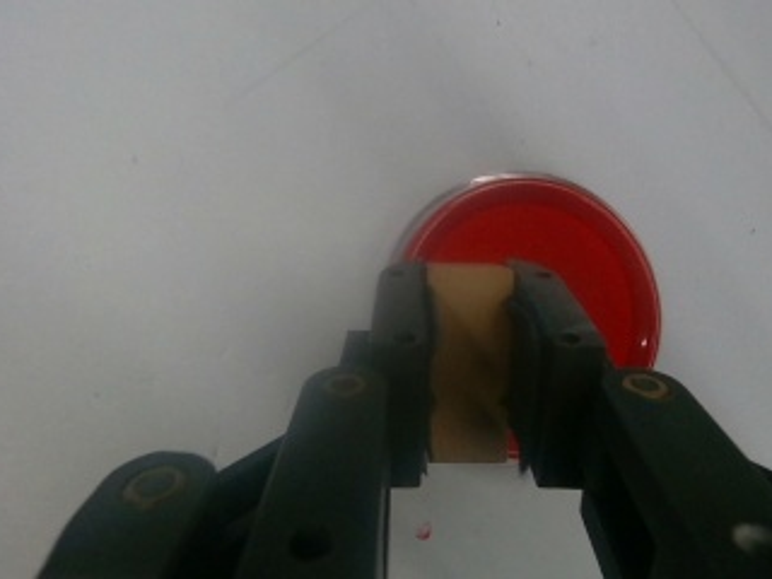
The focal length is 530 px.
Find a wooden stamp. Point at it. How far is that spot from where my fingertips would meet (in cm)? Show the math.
Where the fingertips would meet: at (462, 319), depth ≈ 11.2 cm
Wooden stamp: at (466, 363), depth ≈ 10.1 cm
Forward = object depth - fingertip depth = 10.1 - 11.2 = -1.1 cm
Right of the fingertips ≈ 0.0 cm
Down from the fingertips ≈ 0.8 cm
Distance = √(forward² + right² + down²) = √((-1.1)² + 0.0² + 0.8²) = 1.4 cm
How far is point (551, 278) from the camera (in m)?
0.101
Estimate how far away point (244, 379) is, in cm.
14.2
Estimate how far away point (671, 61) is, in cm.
17.1
